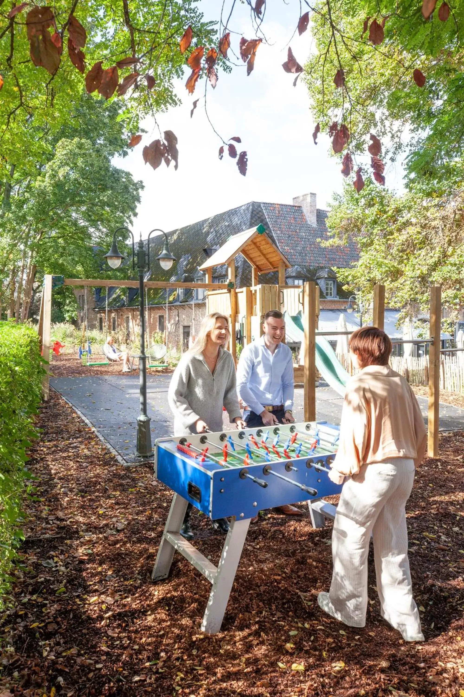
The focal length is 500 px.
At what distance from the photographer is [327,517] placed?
15.1 feet

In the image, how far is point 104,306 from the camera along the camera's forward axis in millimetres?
36250

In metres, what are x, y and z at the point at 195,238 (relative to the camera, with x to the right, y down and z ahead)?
(-2.12, -6.38, 29.06)

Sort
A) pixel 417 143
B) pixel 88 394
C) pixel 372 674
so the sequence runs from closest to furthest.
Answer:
pixel 372 674
pixel 88 394
pixel 417 143

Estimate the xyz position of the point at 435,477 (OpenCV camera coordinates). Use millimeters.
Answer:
(2428, 1536, 5988)

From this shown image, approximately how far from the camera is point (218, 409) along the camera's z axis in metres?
4.28

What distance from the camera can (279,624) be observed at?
304 cm

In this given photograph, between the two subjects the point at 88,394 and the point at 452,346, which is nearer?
the point at 88,394

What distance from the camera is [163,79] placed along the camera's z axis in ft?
30.8

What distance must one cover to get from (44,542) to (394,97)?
26.3 feet

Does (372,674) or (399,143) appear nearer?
(372,674)

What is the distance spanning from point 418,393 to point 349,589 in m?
11.1

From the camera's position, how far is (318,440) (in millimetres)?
3787

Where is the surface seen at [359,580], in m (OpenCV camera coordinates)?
(0.76, 1.38, 2.98)

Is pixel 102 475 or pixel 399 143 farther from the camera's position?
pixel 399 143

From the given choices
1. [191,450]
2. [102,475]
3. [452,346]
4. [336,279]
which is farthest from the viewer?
[336,279]

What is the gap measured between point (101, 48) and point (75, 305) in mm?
26350

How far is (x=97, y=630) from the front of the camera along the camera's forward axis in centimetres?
297

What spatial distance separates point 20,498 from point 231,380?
200 cm

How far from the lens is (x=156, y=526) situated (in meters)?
4.52

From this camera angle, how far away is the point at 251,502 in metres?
2.95

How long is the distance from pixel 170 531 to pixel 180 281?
80.6 ft

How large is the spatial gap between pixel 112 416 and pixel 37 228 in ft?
49.5
